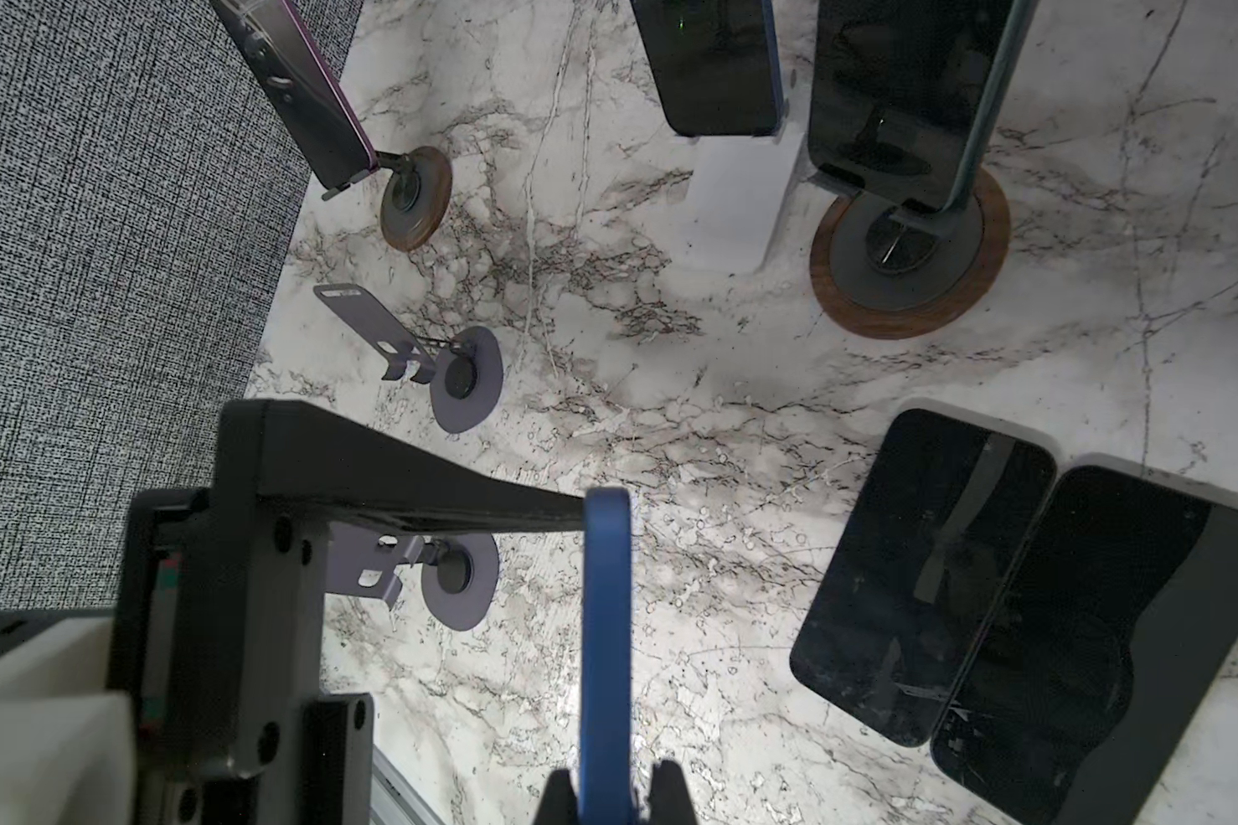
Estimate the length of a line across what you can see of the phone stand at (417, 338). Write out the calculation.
True size ≈ 13.5 cm
Edges: (349, 283), (495, 403)
Size in pixels = √((495 - 349)² + (403 - 283)²) = 189 px
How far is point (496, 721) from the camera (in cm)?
41.3
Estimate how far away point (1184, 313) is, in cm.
24.1
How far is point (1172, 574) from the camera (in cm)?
22.7
